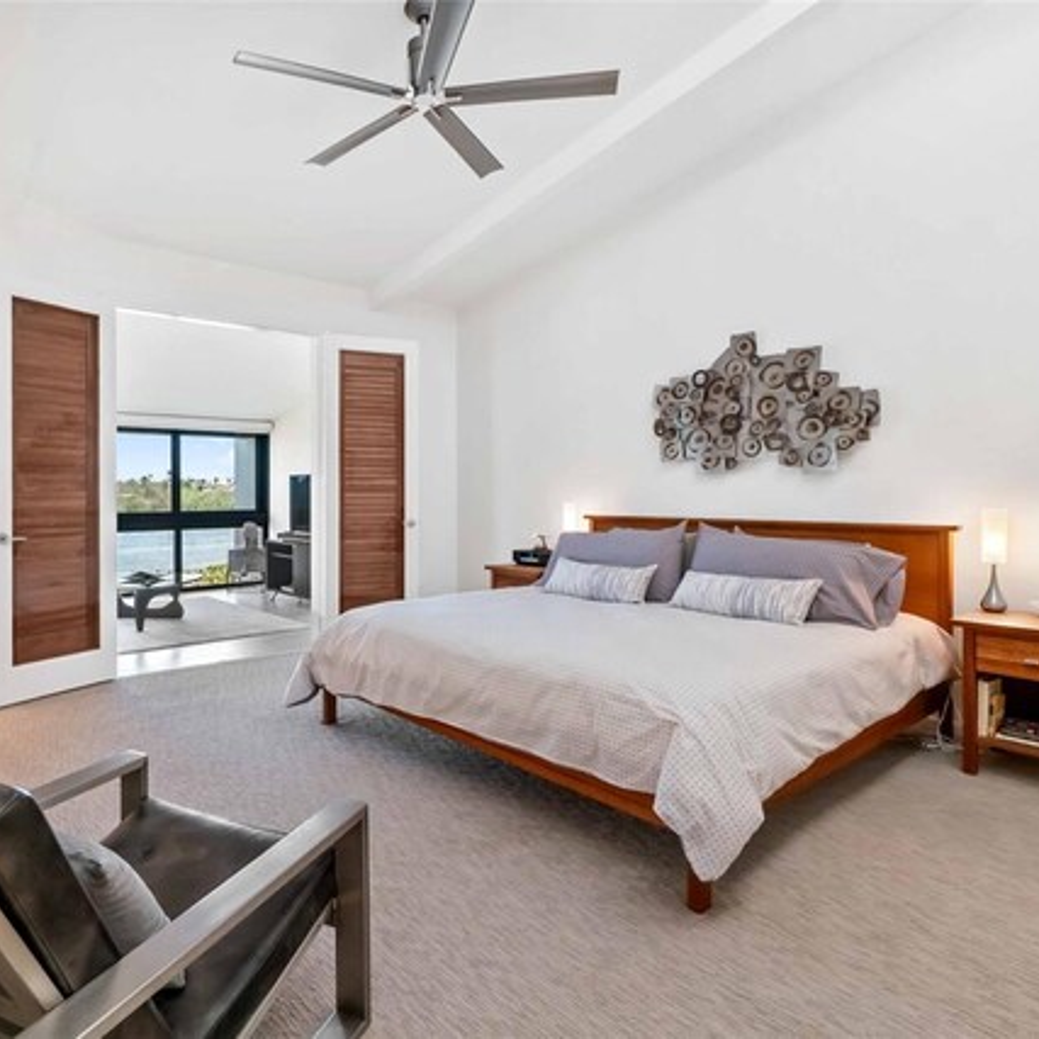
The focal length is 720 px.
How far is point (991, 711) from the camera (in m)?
2.949
